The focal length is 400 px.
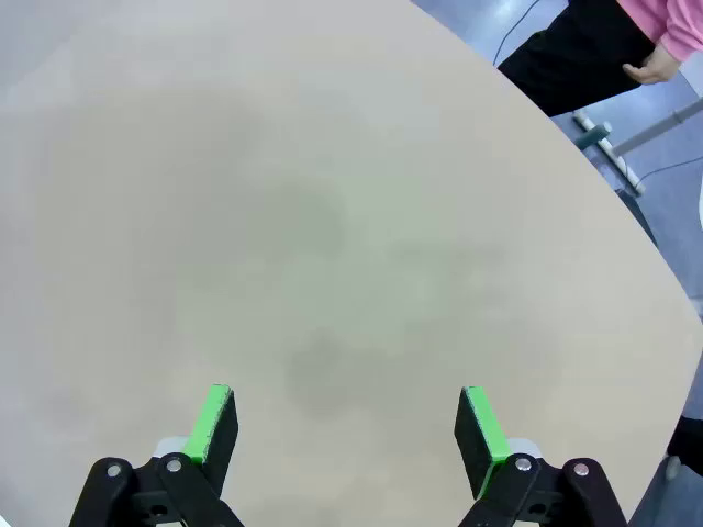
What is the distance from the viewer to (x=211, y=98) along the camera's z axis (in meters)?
0.27

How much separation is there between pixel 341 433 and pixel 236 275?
0.413ft

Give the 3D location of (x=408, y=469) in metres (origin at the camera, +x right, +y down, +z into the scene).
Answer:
(0.039, 0.140, 0.257)

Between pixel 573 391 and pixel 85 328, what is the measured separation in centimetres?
38.2

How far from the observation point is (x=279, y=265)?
0.854 feet

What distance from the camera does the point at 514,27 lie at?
151.4cm

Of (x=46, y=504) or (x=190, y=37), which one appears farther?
(x=190, y=37)

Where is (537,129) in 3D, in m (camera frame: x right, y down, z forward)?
(0.171, -0.133, 0.327)

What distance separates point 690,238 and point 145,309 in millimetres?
2367

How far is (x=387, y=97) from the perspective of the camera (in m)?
0.30

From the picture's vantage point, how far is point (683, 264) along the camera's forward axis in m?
1.53

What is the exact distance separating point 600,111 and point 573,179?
166.9 centimetres

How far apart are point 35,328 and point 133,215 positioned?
11.2cm

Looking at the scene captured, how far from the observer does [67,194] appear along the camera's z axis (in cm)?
23.4

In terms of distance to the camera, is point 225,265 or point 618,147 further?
point 618,147

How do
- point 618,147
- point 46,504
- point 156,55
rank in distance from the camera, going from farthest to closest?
point 618,147 → point 156,55 → point 46,504

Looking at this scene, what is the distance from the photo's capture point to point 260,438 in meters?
0.24

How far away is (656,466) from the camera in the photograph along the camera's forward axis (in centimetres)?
31.1

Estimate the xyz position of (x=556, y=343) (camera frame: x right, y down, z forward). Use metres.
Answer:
(0.168, 0.058, 0.297)

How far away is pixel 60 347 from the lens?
219mm

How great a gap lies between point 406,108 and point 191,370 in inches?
9.90

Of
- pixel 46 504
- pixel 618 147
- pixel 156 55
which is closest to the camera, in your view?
pixel 46 504

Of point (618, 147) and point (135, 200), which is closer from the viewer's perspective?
point (135, 200)
